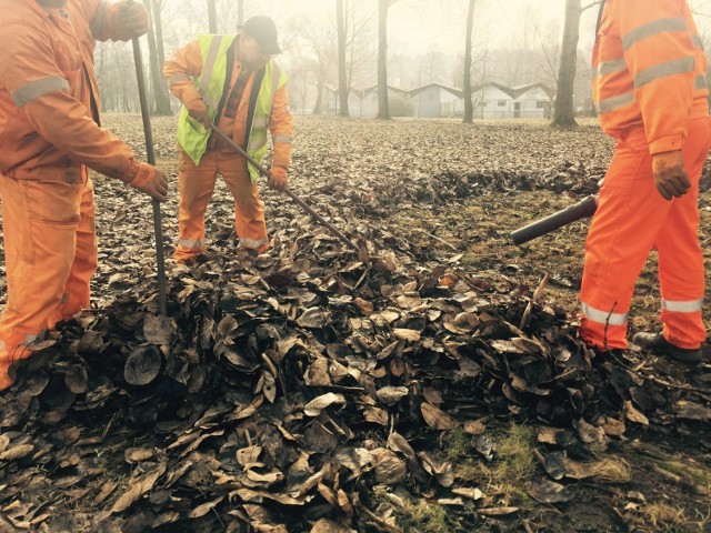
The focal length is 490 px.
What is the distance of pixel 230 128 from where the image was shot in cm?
437

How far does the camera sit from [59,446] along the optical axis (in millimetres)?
2420

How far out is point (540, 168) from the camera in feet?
29.2

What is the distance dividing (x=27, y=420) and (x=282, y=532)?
160cm

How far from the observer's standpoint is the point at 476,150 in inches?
488

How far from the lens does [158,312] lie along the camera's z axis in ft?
10.2

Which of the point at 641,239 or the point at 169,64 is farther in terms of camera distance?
the point at 169,64

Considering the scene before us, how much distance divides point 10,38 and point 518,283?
12.3 feet

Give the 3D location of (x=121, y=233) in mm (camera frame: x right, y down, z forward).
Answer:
(-2744, -384, 5730)

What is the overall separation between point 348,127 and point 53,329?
21.1 meters

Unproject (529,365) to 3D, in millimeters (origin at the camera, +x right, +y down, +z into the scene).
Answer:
(966, 553, 2715)

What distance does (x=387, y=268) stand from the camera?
4164 millimetres

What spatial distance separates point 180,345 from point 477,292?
2.20 metres

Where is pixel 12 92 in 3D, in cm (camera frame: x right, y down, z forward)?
(-161, -82, 230)

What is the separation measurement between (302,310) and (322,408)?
3.53 feet

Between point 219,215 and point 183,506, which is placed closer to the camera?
point 183,506

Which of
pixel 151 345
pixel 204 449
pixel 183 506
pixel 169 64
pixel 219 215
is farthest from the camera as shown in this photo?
pixel 219 215

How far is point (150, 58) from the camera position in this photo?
26109mm

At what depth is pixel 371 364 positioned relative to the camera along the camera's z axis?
9.52 feet

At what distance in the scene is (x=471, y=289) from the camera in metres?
3.86

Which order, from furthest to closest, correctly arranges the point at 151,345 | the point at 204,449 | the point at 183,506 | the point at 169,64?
the point at 169,64 > the point at 151,345 > the point at 204,449 > the point at 183,506

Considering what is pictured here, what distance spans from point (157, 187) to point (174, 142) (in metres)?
11.3

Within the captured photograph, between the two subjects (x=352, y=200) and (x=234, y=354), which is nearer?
(x=234, y=354)
